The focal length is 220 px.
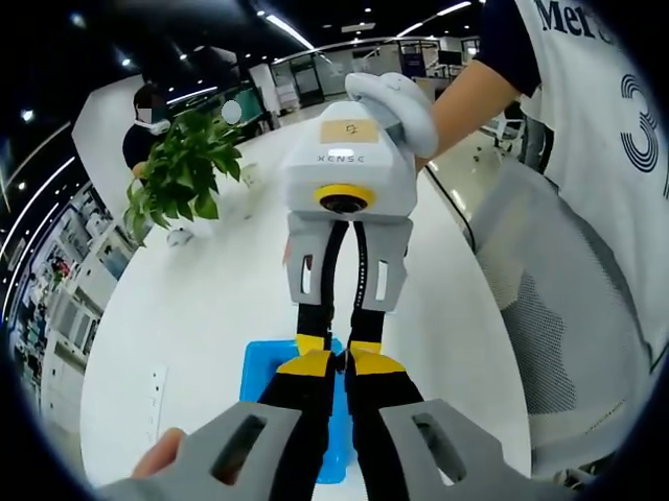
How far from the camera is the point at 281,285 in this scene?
37.6 cm

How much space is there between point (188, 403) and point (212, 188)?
0.474 metres

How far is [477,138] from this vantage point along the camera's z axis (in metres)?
2.425

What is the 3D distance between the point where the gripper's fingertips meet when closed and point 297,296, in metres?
0.054

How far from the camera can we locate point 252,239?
496mm

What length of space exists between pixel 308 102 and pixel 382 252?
675.7 centimetres

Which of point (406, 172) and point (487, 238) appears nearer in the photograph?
point (406, 172)

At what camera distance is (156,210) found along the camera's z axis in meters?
0.393

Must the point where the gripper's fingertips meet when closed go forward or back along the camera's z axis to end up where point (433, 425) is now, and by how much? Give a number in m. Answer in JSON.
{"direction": "back", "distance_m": 0.071}

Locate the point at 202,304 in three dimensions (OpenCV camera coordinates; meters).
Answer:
(-0.283, 0.108, 0.386)

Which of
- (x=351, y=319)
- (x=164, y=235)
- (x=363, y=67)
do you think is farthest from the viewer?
(x=363, y=67)

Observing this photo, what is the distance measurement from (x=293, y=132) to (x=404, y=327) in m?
1.327

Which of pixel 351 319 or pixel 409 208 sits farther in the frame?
pixel 351 319

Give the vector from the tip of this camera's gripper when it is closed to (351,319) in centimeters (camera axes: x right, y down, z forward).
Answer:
(0.5, -1.3, 2.7)

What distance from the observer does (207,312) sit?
36.7 cm

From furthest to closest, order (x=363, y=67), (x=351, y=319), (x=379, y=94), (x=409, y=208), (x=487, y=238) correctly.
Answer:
(x=363, y=67), (x=487, y=238), (x=351, y=319), (x=409, y=208), (x=379, y=94)

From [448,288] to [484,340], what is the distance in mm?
97

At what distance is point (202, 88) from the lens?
3336 mm

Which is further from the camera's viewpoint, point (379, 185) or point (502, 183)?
point (502, 183)

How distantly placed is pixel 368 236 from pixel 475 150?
9.657 ft

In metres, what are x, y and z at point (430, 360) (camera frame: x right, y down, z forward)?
(0.113, 0.134, 0.233)

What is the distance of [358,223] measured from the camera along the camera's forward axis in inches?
5.82

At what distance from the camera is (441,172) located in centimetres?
198.4

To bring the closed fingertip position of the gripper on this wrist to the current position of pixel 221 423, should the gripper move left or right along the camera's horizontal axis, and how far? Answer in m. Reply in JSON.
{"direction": "left", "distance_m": 0.038}

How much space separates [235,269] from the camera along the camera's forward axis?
434 mm

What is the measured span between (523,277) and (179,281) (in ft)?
2.389

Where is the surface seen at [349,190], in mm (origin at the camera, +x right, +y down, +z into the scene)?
(5, -26, 90)
